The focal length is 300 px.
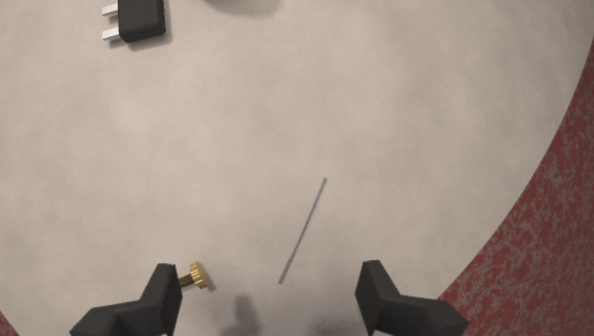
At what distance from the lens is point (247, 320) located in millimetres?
206

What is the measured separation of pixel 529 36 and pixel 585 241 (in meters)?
2.62

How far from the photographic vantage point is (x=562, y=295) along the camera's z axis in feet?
5.09

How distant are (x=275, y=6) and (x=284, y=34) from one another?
0.03 meters

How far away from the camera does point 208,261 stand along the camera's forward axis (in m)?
0.20

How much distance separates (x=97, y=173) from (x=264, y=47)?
0.15 metres

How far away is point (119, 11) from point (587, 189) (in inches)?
111.45

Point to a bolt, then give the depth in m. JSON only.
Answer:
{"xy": [195, 276], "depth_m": 0.180}

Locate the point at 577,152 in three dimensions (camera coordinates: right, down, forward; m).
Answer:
(2.090, -0.118, 1.525)

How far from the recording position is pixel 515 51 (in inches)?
10.23

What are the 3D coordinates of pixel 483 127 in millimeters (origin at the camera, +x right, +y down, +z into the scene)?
(179, -38, 246)

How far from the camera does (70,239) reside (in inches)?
6.96

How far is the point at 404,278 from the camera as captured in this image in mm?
231

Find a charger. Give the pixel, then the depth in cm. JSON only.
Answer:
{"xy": [137, 15], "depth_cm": 16.7}

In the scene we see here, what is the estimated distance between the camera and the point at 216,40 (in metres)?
0.20

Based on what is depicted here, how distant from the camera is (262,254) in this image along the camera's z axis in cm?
20.7
